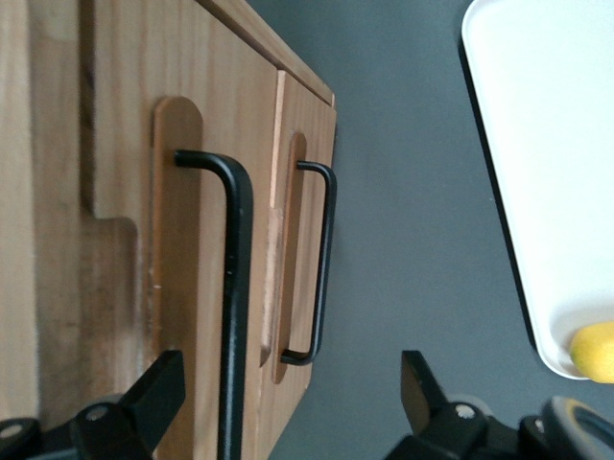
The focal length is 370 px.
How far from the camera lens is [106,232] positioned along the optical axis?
126 mm

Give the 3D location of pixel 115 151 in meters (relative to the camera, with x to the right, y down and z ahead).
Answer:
(-0.066, -0.027, 0.124)

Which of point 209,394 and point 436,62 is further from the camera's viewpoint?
point 436,62

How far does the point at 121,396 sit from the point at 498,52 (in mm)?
399

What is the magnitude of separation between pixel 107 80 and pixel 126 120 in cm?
1.4

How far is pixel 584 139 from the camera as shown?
0.337 m

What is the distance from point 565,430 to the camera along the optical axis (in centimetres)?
8.4

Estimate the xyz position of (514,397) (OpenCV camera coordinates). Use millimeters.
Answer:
(216, 178, 389)

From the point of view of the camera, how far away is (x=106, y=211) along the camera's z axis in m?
0.123

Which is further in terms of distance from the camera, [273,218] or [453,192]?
[453,192]

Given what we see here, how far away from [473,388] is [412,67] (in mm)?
349

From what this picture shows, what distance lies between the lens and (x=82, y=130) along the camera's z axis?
110mm

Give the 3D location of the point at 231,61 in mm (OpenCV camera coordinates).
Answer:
(-41, -87, 189)

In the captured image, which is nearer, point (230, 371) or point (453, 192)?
point (230, 371)

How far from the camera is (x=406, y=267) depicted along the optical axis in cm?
40.7

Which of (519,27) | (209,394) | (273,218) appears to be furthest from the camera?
(519,27)

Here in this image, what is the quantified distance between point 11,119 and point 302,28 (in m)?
0.371

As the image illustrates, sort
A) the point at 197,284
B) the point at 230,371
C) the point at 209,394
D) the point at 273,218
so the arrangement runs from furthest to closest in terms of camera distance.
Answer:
the point at 273,218 → the point at 209,394 → the point at 197,284 → the point at 230,371

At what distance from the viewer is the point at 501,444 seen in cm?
9.0

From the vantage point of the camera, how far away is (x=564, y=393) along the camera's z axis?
37.5 centimetres

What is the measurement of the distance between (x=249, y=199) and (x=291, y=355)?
202 mm

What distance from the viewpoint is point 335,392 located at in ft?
1.488

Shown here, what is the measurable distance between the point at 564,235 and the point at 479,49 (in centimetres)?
19.7
